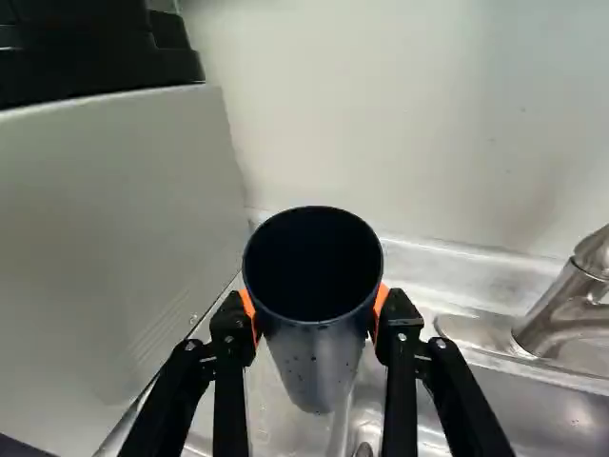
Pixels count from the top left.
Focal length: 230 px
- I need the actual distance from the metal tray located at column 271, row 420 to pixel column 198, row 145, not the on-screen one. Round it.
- Roughly 34cm.
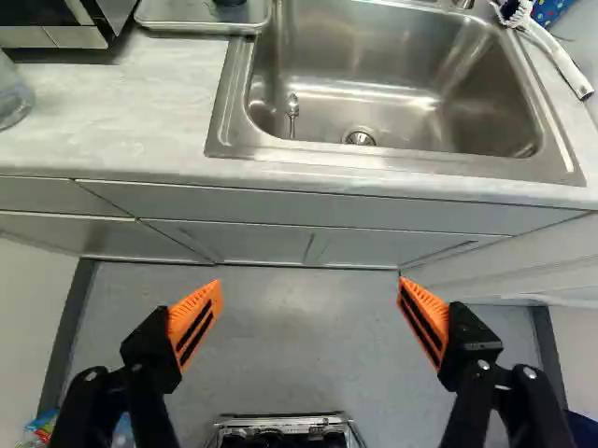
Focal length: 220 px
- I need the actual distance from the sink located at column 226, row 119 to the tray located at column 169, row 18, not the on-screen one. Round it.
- Roughly 23cm.
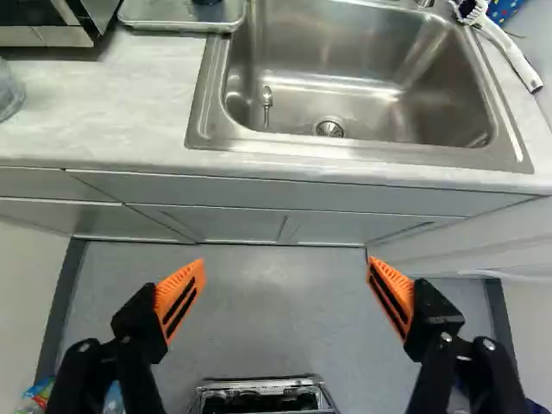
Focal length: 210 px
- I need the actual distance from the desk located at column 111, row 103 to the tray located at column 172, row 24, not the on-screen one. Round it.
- Roughly 19cm.
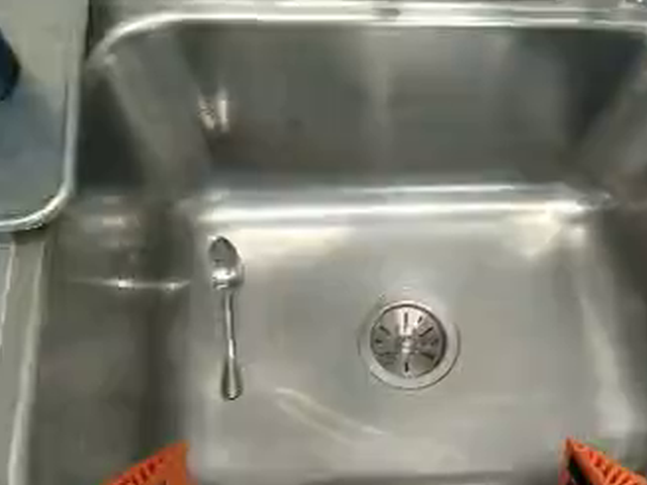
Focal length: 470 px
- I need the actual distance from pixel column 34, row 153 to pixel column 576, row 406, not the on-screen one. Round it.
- Roughly 52cm.
